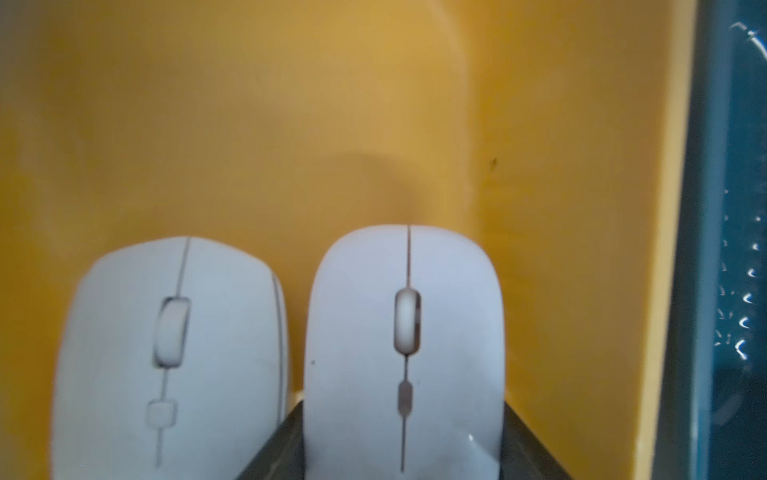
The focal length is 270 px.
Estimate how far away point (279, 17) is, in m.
0.082
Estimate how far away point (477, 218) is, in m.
0.107
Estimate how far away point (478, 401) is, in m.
0.070
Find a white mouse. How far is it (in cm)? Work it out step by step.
Location: (406, 352)
Edges: (305, 352), (504, 352)
Size in pixels = 504 − 305 = 199 px
Real size ≈ 5.3 cm
Distance from the camera = focal length × real size ÷ size in pixels = 270 × 5.3 ÷ 199 = 7.2 cm
